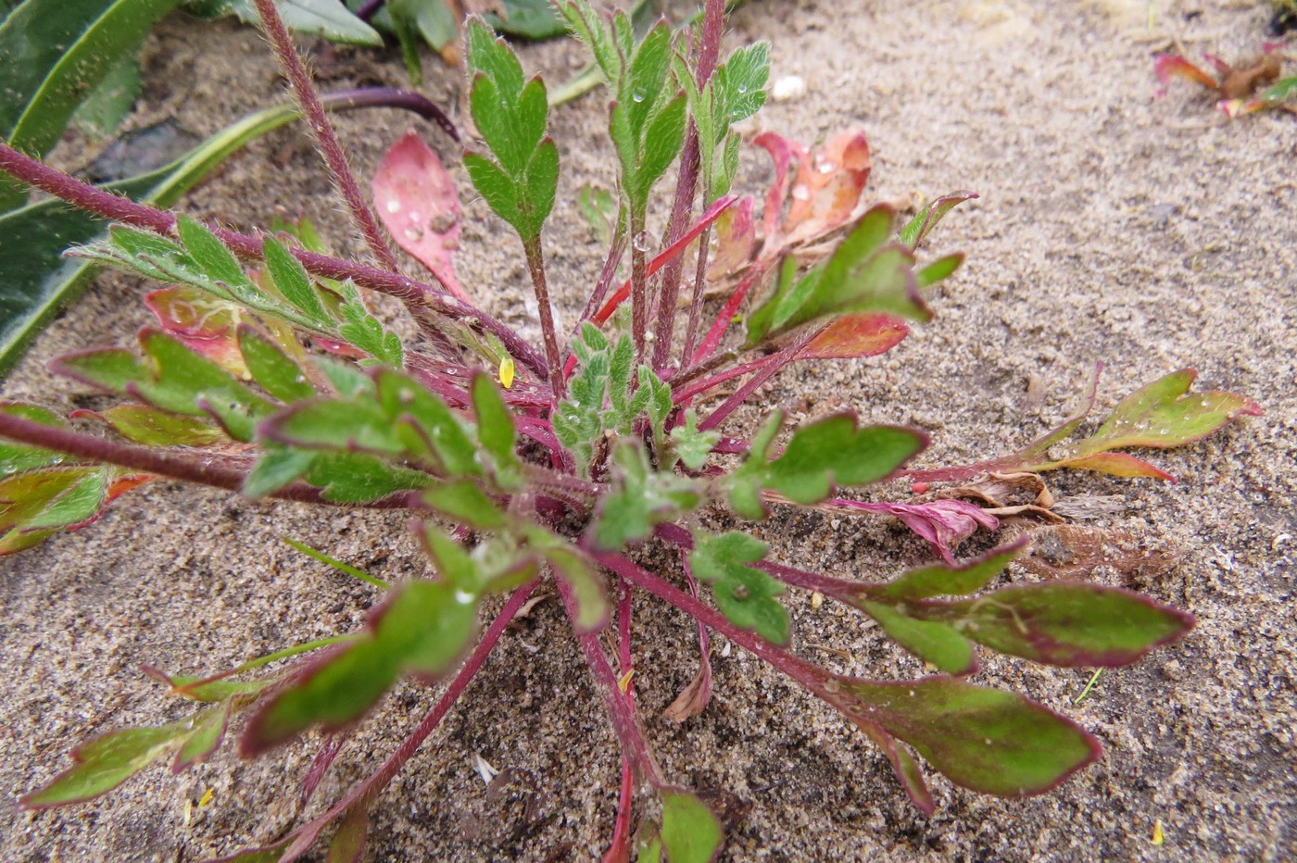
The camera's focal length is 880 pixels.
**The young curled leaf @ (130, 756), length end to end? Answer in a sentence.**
The longest visible dimension of the young curled leaf @ (130, 756) is 1.8 cm.

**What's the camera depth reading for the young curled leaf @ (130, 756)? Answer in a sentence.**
The estimated depth of the young curled leaf @ (130, 756) from the camera is 7.1 cm.

